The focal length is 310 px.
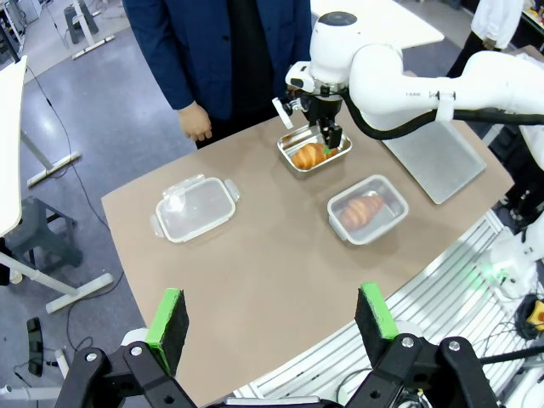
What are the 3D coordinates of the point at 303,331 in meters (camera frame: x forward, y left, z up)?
(0.639, -0.070, -0.268)

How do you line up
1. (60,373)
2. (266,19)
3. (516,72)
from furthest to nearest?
(60,373), (266,19), (516,72)

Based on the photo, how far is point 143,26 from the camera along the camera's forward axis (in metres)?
0.580

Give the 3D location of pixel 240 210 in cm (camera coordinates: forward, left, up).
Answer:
(76.6, 7.9, -0.4)

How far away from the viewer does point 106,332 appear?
1423 millimetres

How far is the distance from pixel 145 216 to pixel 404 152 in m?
0.761

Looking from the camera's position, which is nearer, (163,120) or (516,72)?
(516,72)

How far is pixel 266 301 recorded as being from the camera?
0.667 m

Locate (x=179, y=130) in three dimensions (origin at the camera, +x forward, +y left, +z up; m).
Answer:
(2.000, 0.629, 0.534)

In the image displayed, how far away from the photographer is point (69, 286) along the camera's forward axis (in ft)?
4.494

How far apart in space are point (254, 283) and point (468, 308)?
2.206 feet

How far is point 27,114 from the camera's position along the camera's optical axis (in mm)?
2092

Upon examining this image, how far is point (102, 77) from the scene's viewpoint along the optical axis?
2.266 m

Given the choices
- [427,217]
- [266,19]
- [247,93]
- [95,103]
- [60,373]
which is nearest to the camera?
[266,19]

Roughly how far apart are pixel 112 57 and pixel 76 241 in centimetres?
183.6

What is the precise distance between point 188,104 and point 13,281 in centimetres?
181.1

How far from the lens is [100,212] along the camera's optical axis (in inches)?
67.52

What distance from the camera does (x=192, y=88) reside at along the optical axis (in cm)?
81.5

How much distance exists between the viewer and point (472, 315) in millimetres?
776

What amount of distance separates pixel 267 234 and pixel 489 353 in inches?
31.23

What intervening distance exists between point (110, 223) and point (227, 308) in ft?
1.251

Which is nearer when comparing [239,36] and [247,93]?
[239,36]

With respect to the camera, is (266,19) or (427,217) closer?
(266,19)
